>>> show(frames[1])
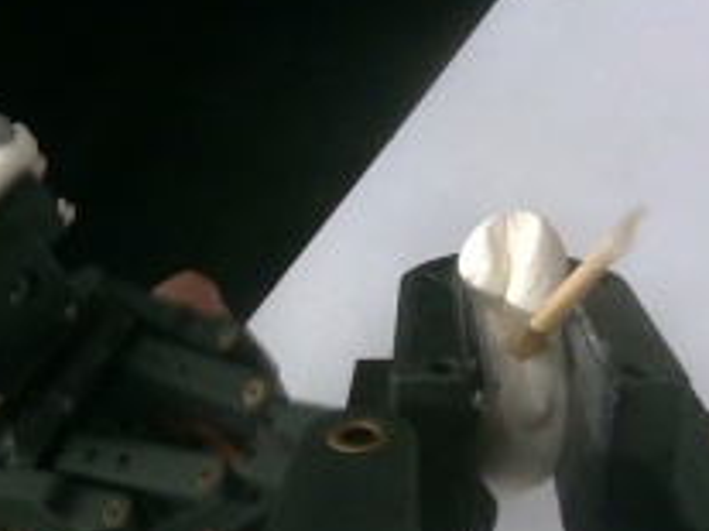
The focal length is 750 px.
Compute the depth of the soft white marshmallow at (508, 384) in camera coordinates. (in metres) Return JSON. {"answer_m": 0.092}
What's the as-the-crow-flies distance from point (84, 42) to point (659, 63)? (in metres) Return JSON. {"answer_m": 0.821}
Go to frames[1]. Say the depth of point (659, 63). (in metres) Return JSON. {"answer_m": 0.317}
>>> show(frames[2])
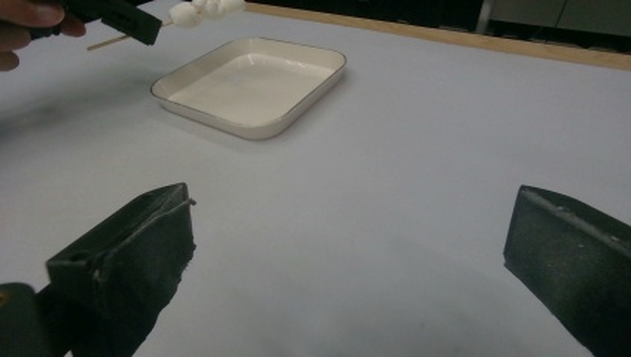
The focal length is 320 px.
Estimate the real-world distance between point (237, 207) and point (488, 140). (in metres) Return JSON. {"answer_m": 0.189}
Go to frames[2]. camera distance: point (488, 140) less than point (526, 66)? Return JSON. {"answer": true}
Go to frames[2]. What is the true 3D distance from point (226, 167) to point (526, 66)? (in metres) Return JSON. {"answer_m": 0.307}
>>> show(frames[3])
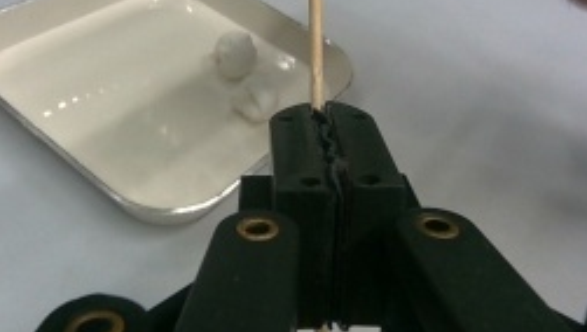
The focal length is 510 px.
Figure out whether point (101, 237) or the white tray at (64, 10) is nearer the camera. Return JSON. {"answer": "point (101, 237)"}
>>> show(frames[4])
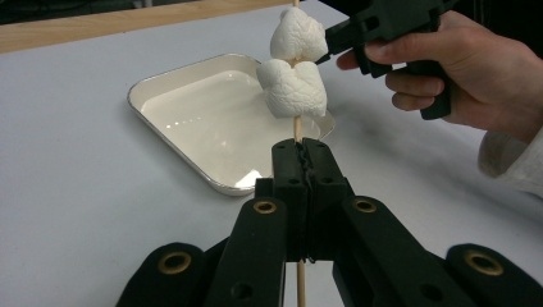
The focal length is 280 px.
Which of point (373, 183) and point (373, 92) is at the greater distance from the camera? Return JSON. {"answer": "point (373, 92)"}
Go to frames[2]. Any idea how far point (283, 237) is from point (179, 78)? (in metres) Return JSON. {"answer_m": 0.225}
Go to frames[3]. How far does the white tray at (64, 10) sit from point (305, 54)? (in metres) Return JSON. {"answer_m": 0.133}
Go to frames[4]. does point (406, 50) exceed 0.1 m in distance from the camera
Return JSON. {"answer": true}
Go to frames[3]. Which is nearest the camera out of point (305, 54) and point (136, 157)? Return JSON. {"answer": "point (136, 157)"}
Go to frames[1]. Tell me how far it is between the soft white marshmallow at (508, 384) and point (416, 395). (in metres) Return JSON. {"answer_m": 0.019}
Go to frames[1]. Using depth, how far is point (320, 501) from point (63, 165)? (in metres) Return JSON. {"answer_m": 1.041}
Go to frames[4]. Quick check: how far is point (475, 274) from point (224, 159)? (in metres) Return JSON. {"answer_m": 0.198}
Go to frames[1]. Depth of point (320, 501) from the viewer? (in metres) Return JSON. {"answer_m": 0.062}
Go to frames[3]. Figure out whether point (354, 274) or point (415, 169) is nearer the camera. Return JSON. {"answer": "point (354, 274)"}
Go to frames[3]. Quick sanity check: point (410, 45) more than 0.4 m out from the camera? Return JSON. {"answer": false}
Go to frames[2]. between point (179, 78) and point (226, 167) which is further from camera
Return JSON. {"answer": "point (179, 78)"}
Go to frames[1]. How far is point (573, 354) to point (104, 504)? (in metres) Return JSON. {"answer_m": 0.131}
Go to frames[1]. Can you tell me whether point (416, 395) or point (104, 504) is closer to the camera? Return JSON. {"answer": "point (416, 395)"}
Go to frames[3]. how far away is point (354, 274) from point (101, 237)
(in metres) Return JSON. {"answer_m": 0.137}
